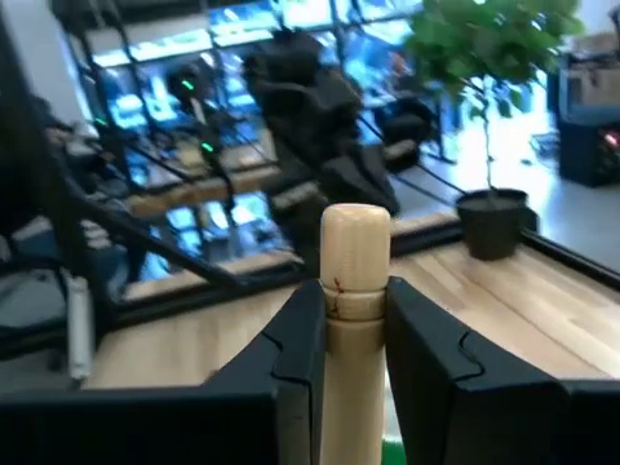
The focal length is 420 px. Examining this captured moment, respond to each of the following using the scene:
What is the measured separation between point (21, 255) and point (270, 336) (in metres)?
2.494

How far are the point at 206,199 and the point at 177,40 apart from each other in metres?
3.338

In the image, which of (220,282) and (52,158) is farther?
(220,282)

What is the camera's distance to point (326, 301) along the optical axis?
0.098m

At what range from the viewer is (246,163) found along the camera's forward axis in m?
1.936

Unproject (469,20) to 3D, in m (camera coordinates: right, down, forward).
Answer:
(0.199, -0.264, 0.515)

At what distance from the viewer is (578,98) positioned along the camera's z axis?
353.4 centimetres

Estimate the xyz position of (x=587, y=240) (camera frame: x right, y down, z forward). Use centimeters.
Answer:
(163.2, 4.9, 242.6)

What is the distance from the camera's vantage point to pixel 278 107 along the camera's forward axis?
0.453m

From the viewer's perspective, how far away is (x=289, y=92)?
1.403ft

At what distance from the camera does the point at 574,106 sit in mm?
3471

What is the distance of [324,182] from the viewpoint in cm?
40.6

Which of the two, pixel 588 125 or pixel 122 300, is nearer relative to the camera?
pixel 122 300

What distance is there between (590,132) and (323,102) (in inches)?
134.12

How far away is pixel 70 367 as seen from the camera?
0.618 metres

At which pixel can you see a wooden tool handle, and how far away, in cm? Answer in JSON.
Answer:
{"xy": [355, 284], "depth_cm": 9.9}

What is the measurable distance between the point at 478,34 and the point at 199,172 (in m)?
1.455

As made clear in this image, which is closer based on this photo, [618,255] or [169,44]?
[618,255]
